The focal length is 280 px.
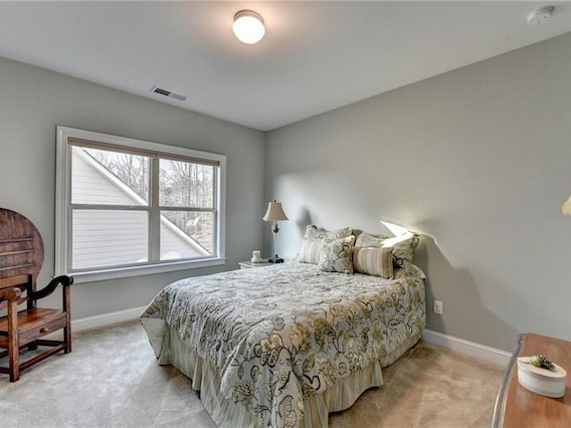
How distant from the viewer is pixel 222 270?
4.22m

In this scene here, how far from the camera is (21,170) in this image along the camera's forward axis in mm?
2720

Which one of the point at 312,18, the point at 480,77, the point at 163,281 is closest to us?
the point at 312,18

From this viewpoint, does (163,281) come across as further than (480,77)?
Yes

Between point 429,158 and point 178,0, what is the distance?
2.50 metres

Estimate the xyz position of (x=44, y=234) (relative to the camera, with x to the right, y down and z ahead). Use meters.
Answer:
(-2.38, 0.20, 2.85)

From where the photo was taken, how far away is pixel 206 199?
4135mm

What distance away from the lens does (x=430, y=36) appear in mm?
2181

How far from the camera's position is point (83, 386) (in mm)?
2052

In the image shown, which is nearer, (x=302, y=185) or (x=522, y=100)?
(x=522, y=100)

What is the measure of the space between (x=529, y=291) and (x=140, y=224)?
3980 mm

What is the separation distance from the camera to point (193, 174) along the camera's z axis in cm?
397

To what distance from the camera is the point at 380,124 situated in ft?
10.6

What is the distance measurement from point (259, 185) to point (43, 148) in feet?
8.90

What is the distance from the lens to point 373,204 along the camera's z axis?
328cm

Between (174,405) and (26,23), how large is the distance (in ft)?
9.61

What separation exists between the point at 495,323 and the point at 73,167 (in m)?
4.33

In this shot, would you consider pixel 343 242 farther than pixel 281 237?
No

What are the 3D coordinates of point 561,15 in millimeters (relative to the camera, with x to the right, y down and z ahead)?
(1911, -1373, 1926)

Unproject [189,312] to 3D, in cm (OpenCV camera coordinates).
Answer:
(-68, 70, 202)

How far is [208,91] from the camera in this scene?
10.6ft

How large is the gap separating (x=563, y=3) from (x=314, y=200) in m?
2.81

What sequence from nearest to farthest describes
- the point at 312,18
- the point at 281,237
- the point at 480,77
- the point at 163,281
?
the point at 312,18 → the point at 480,77 → the point at 163,281 → the point at 281,237
